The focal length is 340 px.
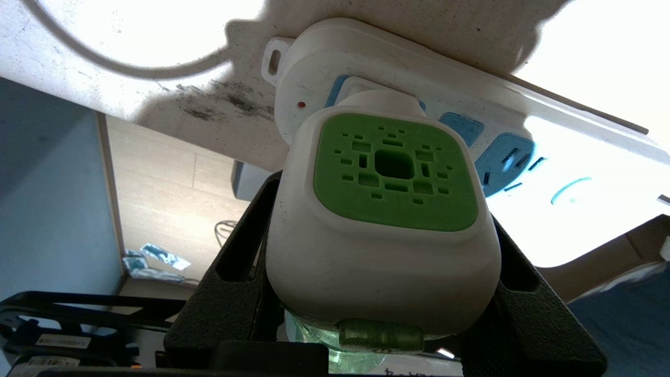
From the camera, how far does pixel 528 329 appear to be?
2.86 inches

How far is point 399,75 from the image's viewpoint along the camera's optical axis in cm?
11.7

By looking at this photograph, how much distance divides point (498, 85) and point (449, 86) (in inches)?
0.96

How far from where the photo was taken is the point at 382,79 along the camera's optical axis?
0.12m

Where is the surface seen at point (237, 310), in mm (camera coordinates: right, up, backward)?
(-22, -27, -76)

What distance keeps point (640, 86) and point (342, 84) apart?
127 millimetres

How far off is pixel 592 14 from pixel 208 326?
159 mm

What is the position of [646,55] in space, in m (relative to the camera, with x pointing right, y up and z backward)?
(0.121, 0.053, -0.131)

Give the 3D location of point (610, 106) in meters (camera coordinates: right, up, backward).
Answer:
(0.121, 0.038, -0.148)

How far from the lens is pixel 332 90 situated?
0.406 ft

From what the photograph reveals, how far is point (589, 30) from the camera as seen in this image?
0.409ft

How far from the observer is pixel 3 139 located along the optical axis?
87.9cm

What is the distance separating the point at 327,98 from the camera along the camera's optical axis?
0.413ft

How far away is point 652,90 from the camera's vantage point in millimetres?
142

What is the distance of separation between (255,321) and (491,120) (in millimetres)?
109

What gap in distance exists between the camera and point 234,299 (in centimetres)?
7.9
